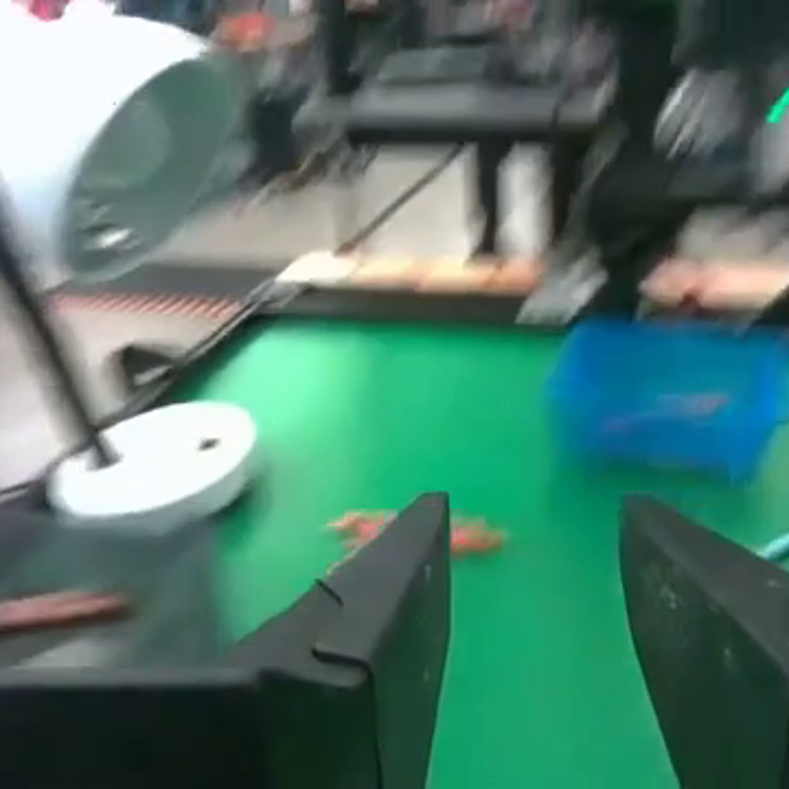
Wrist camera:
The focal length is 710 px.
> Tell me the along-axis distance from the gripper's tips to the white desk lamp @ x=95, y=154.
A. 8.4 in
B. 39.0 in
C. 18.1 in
A
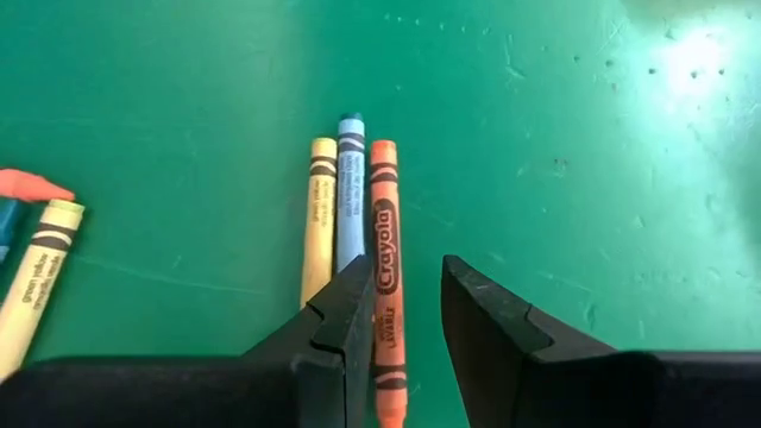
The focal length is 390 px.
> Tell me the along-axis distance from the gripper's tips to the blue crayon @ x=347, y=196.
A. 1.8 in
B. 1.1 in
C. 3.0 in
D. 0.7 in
D
